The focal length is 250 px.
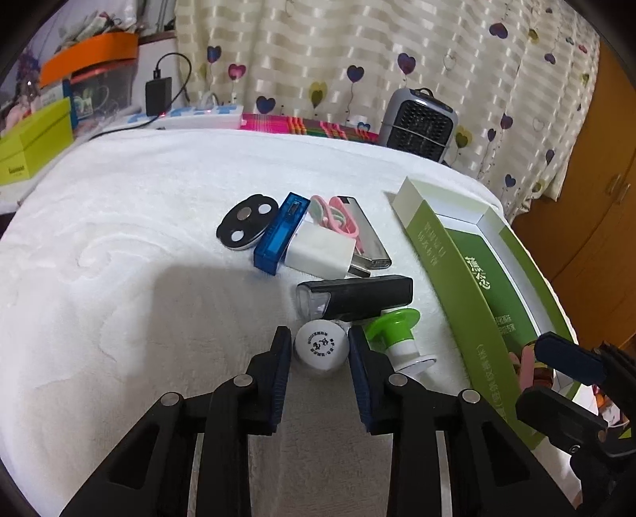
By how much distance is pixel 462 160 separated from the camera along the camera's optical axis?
0.646 meters

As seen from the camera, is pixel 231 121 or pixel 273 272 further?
pixel 231 121

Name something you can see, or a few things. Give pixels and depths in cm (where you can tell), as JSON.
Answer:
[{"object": "white round cap", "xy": [321, 345], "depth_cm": 10.7}, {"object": "grey heater", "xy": [421, 123], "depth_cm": 30.5}, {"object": "yellow-green box", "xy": [32, 147]}, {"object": "power strip", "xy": [191, 117], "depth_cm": 28.8}, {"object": "black flashlight", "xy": [358, 296], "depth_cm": 12.7}, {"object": "white charger", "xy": [322, 251], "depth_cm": 14.7}]

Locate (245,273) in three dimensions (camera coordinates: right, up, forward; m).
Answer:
(-0.044, -0.002, 0.145)

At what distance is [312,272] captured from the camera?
151 millimetres

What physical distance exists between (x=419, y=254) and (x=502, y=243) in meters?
0.146

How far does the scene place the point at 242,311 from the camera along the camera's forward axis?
129mm

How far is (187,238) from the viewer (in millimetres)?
151

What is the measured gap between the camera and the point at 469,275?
0.138 meters

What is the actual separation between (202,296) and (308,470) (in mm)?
107

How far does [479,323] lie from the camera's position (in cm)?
12.7

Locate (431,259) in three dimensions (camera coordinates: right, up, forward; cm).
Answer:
(8.9, 0.8, 17.6)

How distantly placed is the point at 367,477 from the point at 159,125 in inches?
18.32

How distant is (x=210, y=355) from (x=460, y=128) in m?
0.843

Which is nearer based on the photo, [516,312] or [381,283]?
[381,283]

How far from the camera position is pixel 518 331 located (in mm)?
165

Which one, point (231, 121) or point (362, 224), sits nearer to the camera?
point (362, 224)

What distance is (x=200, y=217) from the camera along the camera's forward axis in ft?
0.542
